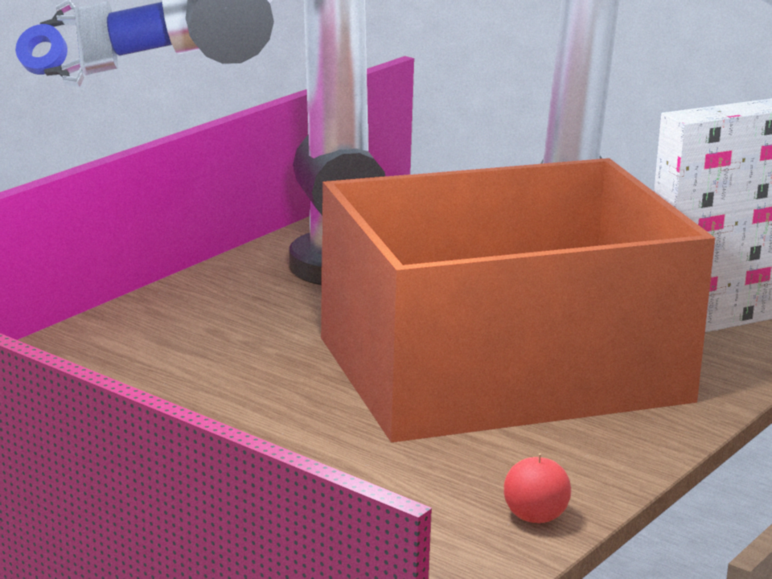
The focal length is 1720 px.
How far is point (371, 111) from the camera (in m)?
2.75
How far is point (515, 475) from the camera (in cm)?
183.5
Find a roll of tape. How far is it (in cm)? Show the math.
Location: (33, 40)
Edge pixels: (21, 62), (61, 35)
Size in pixels = √((61 - 21)² + (62 - 35)²) = 48 px
True size ≈ 6.3 cm
Distance from the camera = focal length × true size / size in pixels = 1720 × 6.3 / 48 = 225.8 cm
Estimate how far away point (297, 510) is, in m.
1.57
